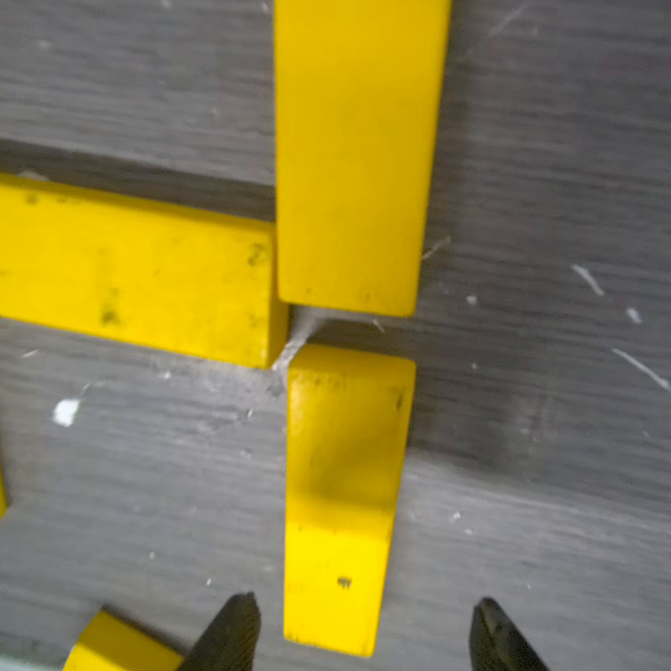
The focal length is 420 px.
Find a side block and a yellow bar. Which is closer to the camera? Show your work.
Side block: pixel (119, 666), depth ≈ 15.3 cm
Yellow bar: pixel (361, 50), depth ≈ 6.9 cm
Depths: 6.9 < 15.3
Answer: yellow bar
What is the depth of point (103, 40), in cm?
8.4
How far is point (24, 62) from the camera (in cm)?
8.8
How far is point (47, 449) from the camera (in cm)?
13.2
